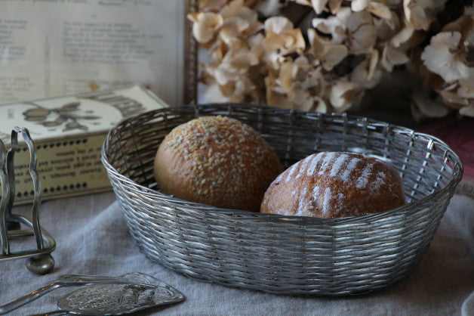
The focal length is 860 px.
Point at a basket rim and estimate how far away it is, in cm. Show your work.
Location: (282, 218)
Edge pixels: (101, 157), (460, 178)
Size in the image = sqrt((460 - 101)^2 + (178 - 157)^2) = 360 px
True size ≈ 24.3 cm
Distance = focal length * true size / size in the image = 860 * 24.3 / 360 = 58.0 cm
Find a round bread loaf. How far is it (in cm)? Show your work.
Location: (334, 187)
Edge pixels: (265, 193), (401, 182)
Size in the image = sqrt((401 - 265)^2 + (193 - 182)^2) = 136 px
True size ≈ 9.6 cm
Distance = focal length * true size / size in the image = 860 * 9.6 / 136 = 60.7 cm
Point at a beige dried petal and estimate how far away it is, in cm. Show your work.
Location: (445, 57)
Edge pixels: (435, 35), (457, 79)
Size in the image = sqrt((457 - 435)^2 + (79 - 35)^2) = 49 px
True size ≈ 4.3 cm
Distance = focal length * true size / size in the image = 860 * 4.3 / 49 = 75.5 cm
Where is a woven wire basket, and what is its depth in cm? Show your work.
Location: (283, 237)
Edge pixels: (117, 197), (443, 212)
Size in the image = sqrt((443 - 117)^2 + (212 - 197)^2) = 326 px
True size ≈ 22.8 cm
Distance = focal length * true size / size in the image = 860 * 22.8 / 326 = 60.1 cm
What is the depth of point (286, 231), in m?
0.57
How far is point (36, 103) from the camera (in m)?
0.84
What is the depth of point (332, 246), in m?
0.57
